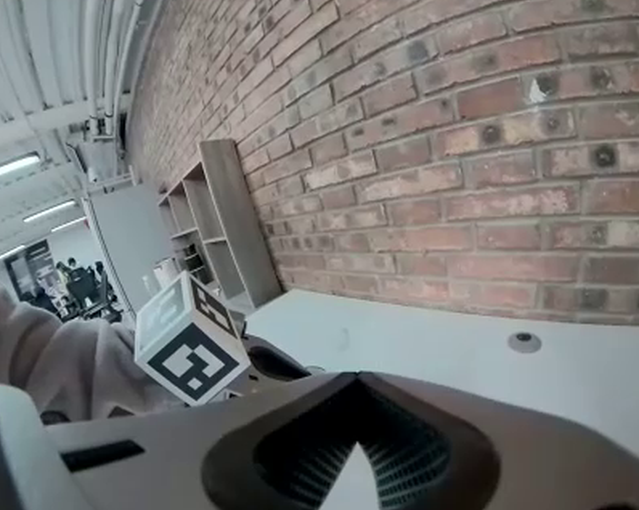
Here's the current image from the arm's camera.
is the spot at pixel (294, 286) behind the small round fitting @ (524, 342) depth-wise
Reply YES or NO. YES
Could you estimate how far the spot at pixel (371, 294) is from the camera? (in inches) 24.7 inches, roughly.
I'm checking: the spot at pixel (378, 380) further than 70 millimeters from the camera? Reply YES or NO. YES
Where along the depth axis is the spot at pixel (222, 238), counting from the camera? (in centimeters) Somewhere near 84.8 centimeters.
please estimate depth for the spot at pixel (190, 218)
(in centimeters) 119.2 centimeters from the camera.
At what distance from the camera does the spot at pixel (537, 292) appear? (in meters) The depth is 0.331 meters.
